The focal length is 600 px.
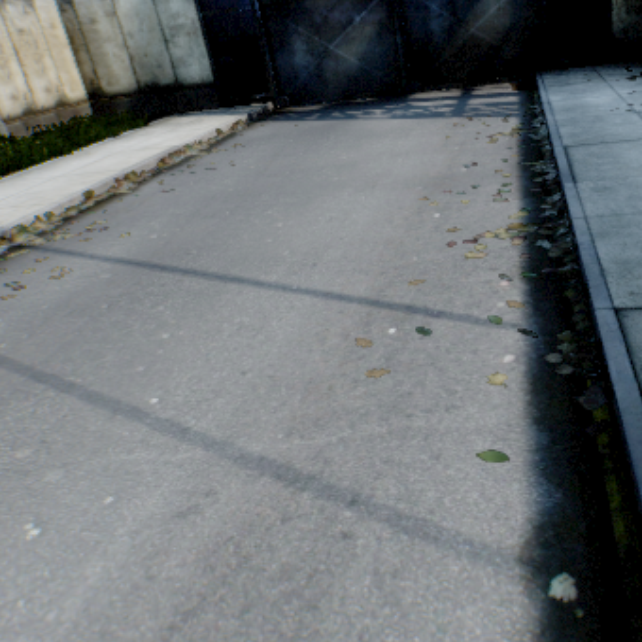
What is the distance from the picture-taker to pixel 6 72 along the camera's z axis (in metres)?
16.4

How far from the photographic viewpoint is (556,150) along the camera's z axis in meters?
7.84

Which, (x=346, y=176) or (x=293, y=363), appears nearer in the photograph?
(x=293, y=363)

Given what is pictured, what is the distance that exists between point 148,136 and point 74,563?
517 inches

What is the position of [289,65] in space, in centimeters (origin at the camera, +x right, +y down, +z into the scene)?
(-83, -730, 1682)

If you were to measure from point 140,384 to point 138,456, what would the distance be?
2.96 ft

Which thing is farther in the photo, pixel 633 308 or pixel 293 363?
pixel 293 363

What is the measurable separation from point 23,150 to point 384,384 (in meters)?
13.7

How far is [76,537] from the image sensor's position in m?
3.70

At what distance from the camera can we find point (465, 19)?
48.3ft

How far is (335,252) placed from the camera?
660 centimetres

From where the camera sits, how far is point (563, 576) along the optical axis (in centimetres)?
266

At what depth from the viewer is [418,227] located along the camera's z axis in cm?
677

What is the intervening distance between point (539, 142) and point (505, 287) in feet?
17.1

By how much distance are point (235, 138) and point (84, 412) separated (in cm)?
1043

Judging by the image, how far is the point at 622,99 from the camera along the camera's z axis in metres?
10.1

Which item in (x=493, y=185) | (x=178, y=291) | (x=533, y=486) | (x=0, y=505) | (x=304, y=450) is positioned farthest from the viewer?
(x=493, y=185)

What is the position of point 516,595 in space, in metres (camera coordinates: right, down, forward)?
(0.86, 1.17, 2.66)

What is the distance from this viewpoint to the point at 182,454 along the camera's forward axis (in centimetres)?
411

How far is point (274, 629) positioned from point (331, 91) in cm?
1608

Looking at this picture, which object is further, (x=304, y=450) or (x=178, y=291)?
(x=178, y=291)

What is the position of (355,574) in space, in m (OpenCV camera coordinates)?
(0.19, 1.15, 2.98)

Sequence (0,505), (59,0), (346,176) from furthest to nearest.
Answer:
(59,0), (346,176), (0,505)
